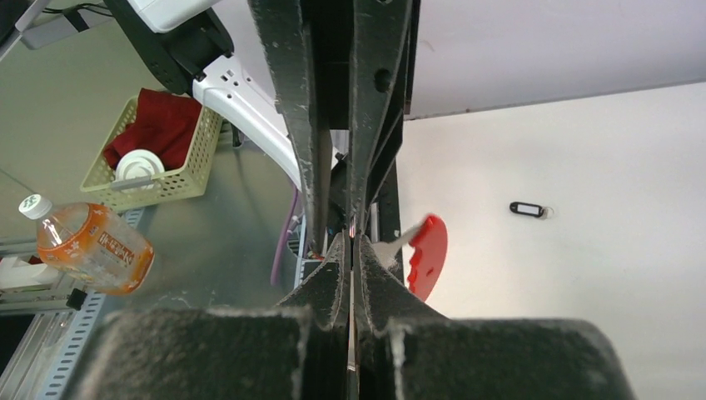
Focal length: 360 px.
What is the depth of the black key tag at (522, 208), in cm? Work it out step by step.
Physical span ≈ 4.9 cm
Opposite edges: (509, 206), (543, 212)
Apparent span = sqrt((543 - 509)^2 + (212 - 206)^2) = 35 px
Depth = focal length * physical span / apparent span = 360 * 4.9 / 35 = 50.4 cm
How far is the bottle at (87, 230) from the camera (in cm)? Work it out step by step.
Physical span ≈ 10.3 cm
Opposite edges: (66, 272), (101, 205)
Apparent span = sqrt((101 - 66)^2 + (272 - 205)^2) = 76 px
Depth = focal length * physical span / apparent span = 360 * 10.3 / 76 = 48.8 cm
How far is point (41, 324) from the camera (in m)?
0.588
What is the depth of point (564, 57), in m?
0.669
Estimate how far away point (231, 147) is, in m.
0.773
